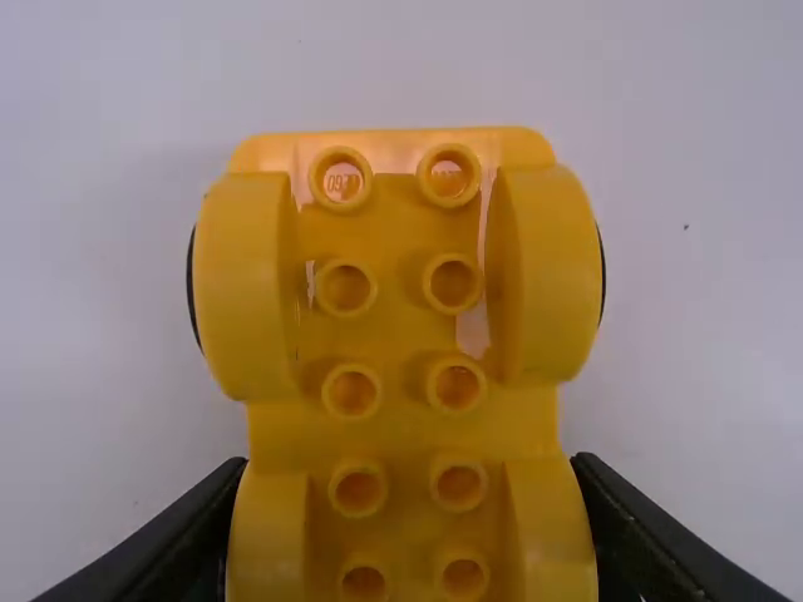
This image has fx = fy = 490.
Prompt: how far is the studs at (353, 393) off the gripper centerline, left or right? (in centimeters) Leave out the unit. Count right as positive.
Response: -0.9

